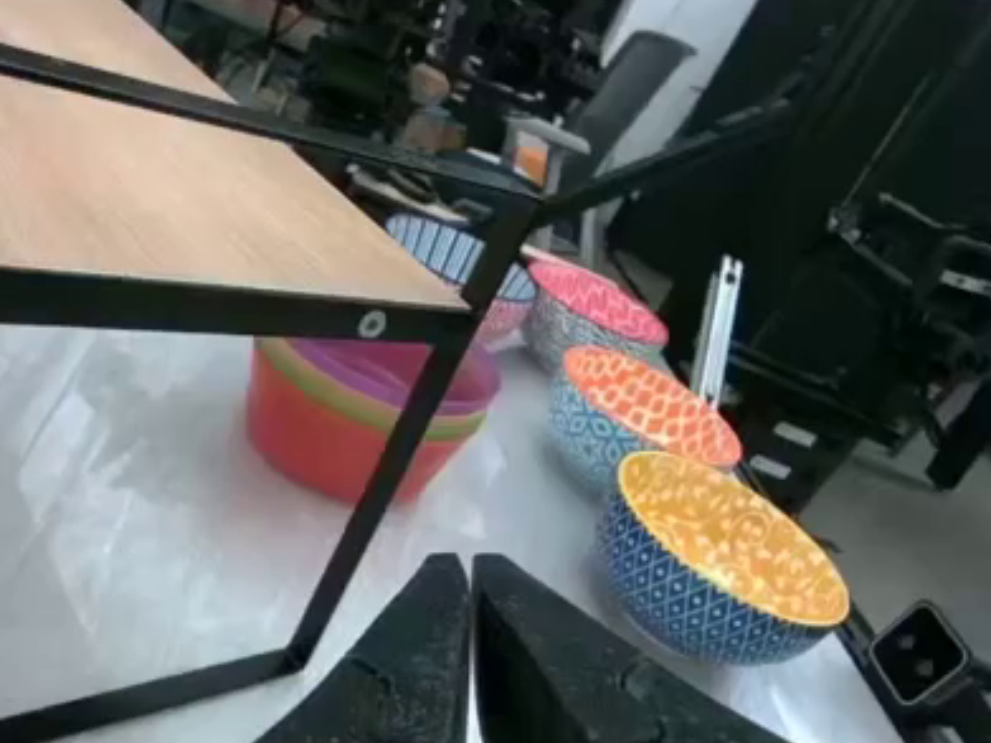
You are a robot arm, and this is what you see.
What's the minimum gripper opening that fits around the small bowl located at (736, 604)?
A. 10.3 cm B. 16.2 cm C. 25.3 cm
A

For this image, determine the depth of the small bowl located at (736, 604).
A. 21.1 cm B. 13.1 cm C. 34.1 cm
C

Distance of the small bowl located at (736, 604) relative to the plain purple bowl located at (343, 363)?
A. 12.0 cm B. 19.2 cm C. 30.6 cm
B

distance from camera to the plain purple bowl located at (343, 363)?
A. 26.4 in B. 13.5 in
B

